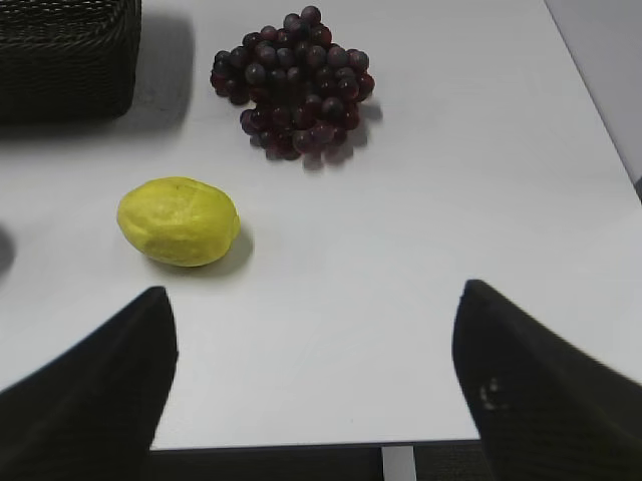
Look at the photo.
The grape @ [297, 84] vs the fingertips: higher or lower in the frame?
higher
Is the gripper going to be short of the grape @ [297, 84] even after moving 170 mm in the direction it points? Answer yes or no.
yes
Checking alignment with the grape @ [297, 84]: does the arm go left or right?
left
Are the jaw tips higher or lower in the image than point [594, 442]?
higher
